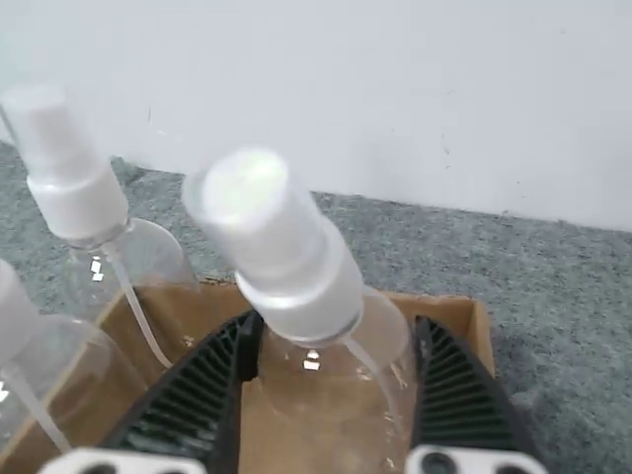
Which is nearest the camera out of the surface at (181, 407) and the surface at (473, 349)?
Answer:
The surface at (181, 407)
Which is nearest the camera out of the surface at (10, 197) and the surface at (499, 334)?
Answer:
The surface at (499, 334)
Which is nearest the camera out of the surface at (170, 450) and the surface at (112, 236)?
Answer:
The surface at (170, 450)
Say the depth of the surface at (523, 194).
Answer:
9.9 in
How much is the distance from the surface at (499, 334) to the surface at (181, 407)?
Answer:
6.3 in
Q: distance between the surface at (473, 349) and the surface at (10, 197)?
Answer:
14.8 in
